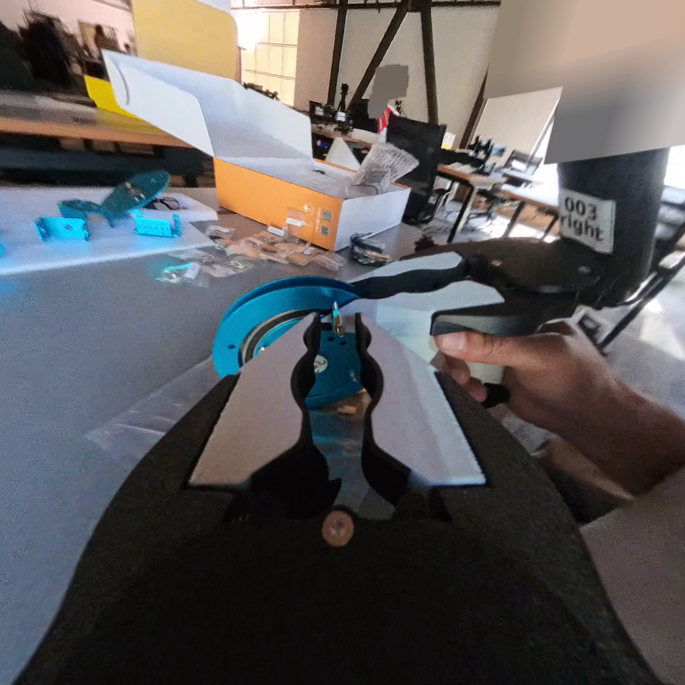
The camera sees the open orange-and-white box at (296, 200) at a depth of 49.3 cm.
Seen from the camera, the small brass standoff at (337, 319) lies at a depth of 16.1 cm.
The depth of the disc at (282, 304) is 16.3 cm.
From the lens, the surface at (362, 392) is about 27.0 cm away.
Between the surface at (237, 160) and the surface at (579, 187), the one lying at greater depth is the surface at (237, 160).
Looking through the camera, the surface at (59, 366) is about 22.7 cm away.
The z-distance from the camera to the surface at (329, 609) is 4.2 cm.
